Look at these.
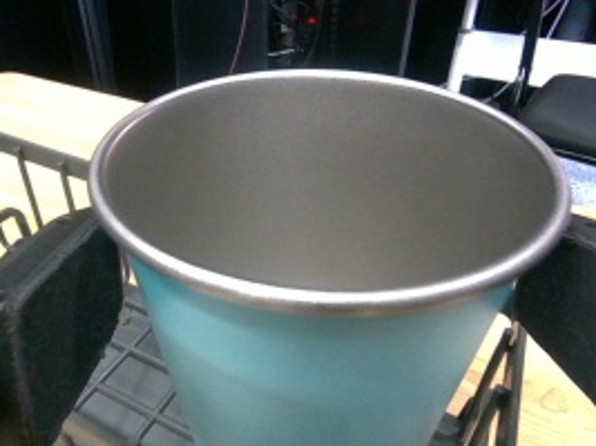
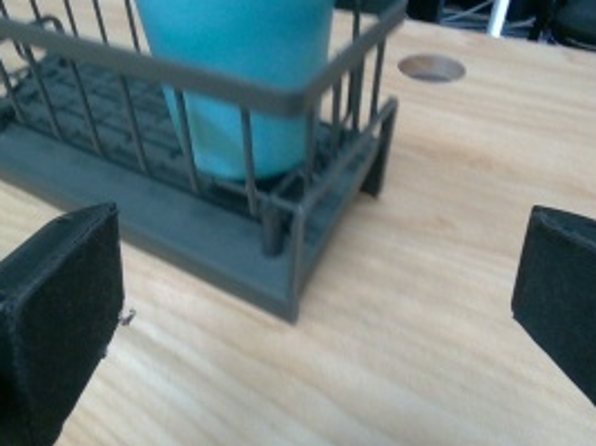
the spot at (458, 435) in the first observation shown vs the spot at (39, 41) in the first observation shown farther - the spot at (39, 41) in the first observation shown
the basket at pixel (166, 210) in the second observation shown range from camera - 0.22m
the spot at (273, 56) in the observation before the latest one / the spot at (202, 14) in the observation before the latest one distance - 0.64m
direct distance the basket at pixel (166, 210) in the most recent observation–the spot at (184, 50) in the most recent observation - 0.09m
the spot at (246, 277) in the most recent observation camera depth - 0.20m
